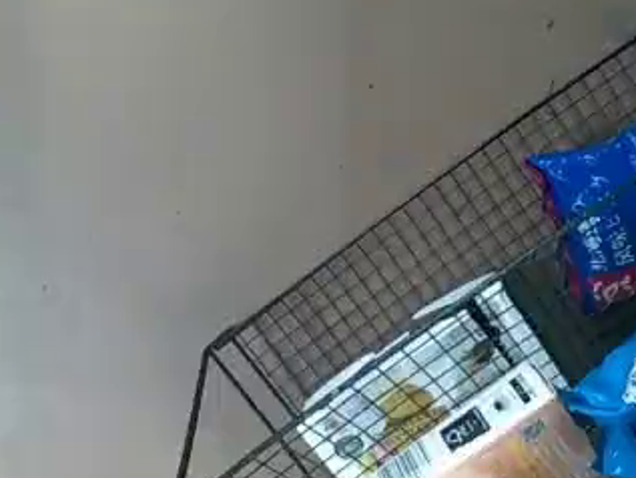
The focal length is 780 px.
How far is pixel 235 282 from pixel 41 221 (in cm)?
14.1

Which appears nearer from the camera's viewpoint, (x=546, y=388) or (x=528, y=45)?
(x=546, y=388)

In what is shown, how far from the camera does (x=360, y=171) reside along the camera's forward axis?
1.721 ft

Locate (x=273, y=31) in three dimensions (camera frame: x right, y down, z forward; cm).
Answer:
(-2.7, -13.4, 52.4)

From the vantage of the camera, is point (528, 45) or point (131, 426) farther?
point (131, 426)

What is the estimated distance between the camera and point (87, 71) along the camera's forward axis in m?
0.542

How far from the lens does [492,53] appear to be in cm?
50.8

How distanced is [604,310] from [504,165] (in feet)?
0.375

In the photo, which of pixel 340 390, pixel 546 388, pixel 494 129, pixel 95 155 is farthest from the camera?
pixel 95 155

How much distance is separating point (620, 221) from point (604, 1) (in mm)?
148

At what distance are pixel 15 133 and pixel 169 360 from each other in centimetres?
18.6

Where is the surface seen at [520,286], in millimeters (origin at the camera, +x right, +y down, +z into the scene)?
(134, 31, 505)

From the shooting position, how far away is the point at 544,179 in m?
0.462

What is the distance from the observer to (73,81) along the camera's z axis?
1.784ft

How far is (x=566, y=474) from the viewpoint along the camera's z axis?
1.155 feet

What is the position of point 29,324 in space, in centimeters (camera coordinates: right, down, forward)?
(-20.4, 6.2, 56.4)

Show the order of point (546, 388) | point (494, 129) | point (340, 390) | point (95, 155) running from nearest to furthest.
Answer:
1. point (546, 388)
2. point (340, 390)
3. point (494, 129)
4. point (95, 155)

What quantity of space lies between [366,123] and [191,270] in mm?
155

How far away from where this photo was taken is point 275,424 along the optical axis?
54.5 centimetres

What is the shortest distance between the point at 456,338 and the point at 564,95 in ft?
0.574

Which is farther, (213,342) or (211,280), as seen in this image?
(211,280)

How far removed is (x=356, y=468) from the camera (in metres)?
0.486

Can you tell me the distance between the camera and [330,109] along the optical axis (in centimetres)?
52.4
